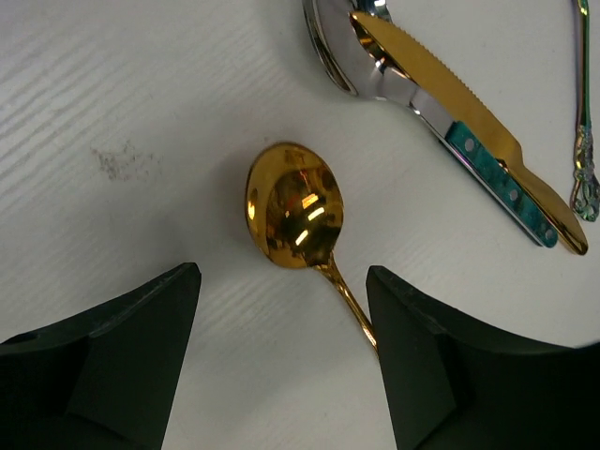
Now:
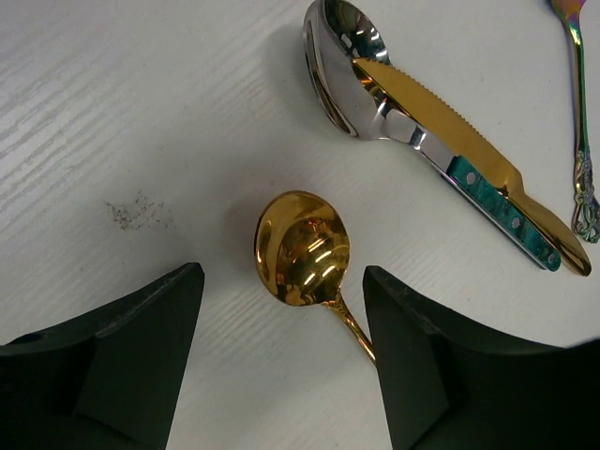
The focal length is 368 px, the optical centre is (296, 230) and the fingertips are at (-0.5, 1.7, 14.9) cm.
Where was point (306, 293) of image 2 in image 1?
[297, 252]
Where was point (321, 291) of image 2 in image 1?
[313, 252]
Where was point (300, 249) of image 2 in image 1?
[293, 202]
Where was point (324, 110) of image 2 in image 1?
[323, 66]
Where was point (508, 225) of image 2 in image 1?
[506, 197]
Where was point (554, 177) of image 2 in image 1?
[554, 151]
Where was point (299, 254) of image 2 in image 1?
[291, 208]
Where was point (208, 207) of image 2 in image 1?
[199, 161]
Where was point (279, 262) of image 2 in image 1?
[270, 211]
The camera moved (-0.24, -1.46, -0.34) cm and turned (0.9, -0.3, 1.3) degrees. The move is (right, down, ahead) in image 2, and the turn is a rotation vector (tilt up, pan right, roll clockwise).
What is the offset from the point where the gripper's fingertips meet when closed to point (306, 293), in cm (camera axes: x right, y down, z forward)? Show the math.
In image 1: (297, 252)
Lens distortion: small
Corrected for the turn = (297, 252) rotated by (-0.9, 0.3, -1.3) degrees = (299, 258)
Disparity in y = 258 - 293 = -35 px
Pixels from centre = 258 - 230 = 28 px
Depth = (focal length * move down - pixels from centre * move ahead) / disparity = (368 * (-1.46) - 28 * (-0.34)) / (-35) = (-537.28 - (-9.52)) / (-35) = -527.76 / (-35) = 15.1 cm
Right of the camera = (x - centre x) * depth / focal length = (306 - 296) * 15.1 / 368 = 0.4 cm
Down from the camera = (y - centre y) * depth / focal length = (293 - 230) * 15.1 / 368 = 2.6 cm
Offset = (right, down, depth) - fingertips = (0.4, 2.6, 15.1) - (-0.5, 1.7, 14.9) = (0.9, 0.9, 0.2) cm
Between the fingers? yes
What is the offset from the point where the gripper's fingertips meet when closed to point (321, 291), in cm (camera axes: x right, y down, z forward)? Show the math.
In image 1: (313, 252)
Lens distortion: small
Corrected for the turn = (313, 252) rotated by (-0.9, 0.3, -1.3) degrees = (316, 257)
Disparity in y = 257 - 291 = -34 px
Pixels from centre = 257 - 230 = 27 px
Depth = (focal length * move down - pixels from centre * move ahead) / disparity = (368 * (-1.46) - 27 * (-0.34)) / (-34) = (-537.28 - (-9.18)) / (-34) = -528.1 / (-34) = 15.5 cm
Right of the camera = (x - centre x) * depth / focal length = (321 - 296) * 15.5 / 368 = 1.1 cm
Down from the camera = (y - centre y) * depth / focal length = (291 - 230) * 15.5 / 368 = 2.6 cm
Offset = (right, down, depth) - fingertips = (1.1, 2.6, 15.5) - (-0.5, 1.7, 14.9) = (1.6, 0.9, 0.6) cm
Between the fingers? yes
